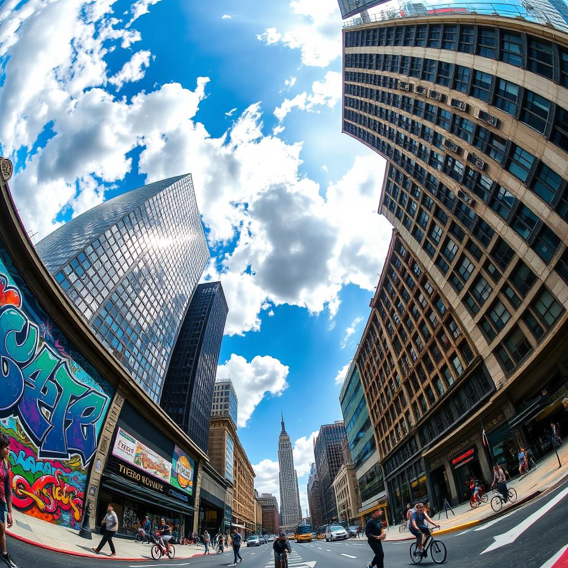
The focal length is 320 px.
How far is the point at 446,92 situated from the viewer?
107ft

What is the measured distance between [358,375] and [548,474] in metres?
57.7

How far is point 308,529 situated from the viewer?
44.4 m

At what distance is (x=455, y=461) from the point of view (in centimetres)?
3331

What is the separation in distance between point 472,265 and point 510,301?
581 centimetres

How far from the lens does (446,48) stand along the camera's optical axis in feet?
109

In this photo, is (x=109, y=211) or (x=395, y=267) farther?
(x=109, y=211)

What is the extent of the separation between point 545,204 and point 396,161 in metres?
24.7

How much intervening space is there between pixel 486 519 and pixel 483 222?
25.7 meters

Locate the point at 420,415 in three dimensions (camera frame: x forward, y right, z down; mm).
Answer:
(42750, 18549, 17796)

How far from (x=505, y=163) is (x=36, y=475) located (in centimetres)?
3927

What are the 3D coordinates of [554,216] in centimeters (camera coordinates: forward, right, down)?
(2328, 1998, -498)

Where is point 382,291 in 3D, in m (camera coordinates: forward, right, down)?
(54.22, 16.94, 1.29)

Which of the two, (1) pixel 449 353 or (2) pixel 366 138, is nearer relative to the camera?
(1) pixel 449 353

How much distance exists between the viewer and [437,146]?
35750 mm

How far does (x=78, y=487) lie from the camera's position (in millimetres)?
19531

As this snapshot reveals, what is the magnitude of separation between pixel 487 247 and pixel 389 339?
24.9 m

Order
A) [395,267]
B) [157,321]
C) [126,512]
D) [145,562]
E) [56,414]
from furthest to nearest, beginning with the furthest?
[157,321] > [395,267] > [126,512] > [56,414] > [145,562]

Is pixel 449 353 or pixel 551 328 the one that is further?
pixel 449 353

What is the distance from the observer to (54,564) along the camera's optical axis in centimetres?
865

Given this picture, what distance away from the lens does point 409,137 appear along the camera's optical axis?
41469 mm

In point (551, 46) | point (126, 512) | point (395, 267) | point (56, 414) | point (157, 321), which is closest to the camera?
point (56, 414)

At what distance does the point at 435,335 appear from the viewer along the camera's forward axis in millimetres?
37875
